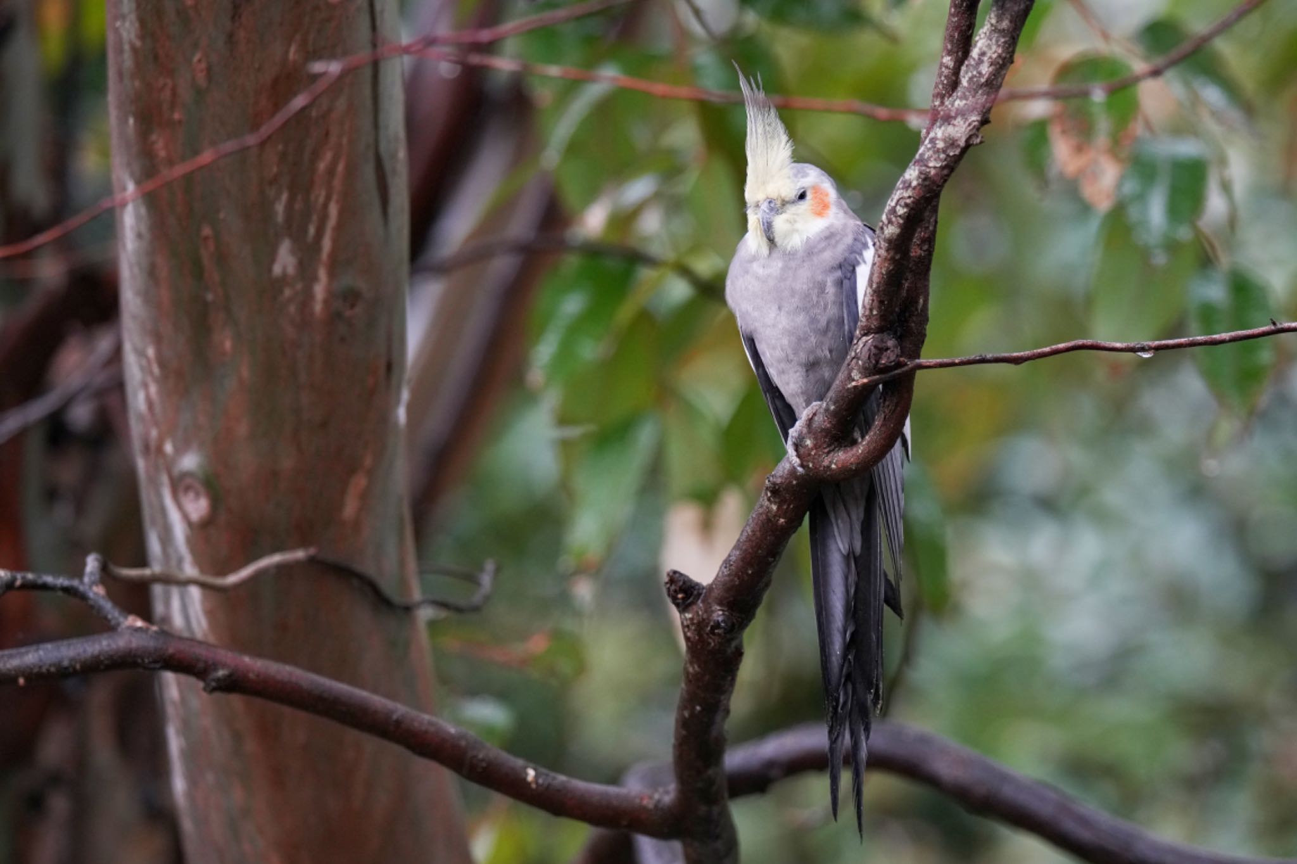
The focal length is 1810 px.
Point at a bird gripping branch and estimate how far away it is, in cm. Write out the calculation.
Pixel: (793, 378)
Opposite edges: (741, 71), (860, 824)
Size in pixels = sqrt((860 - 741)^2 + (824 - 71)^2) = 762 px
Actual size: about 31.0 cm
Distance = focal length * actual size / size in pixels = 1810 * 31.0 / 762 = 73.6 cm
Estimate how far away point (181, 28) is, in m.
0.61
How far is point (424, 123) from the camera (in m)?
1.11
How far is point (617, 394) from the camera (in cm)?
86.3
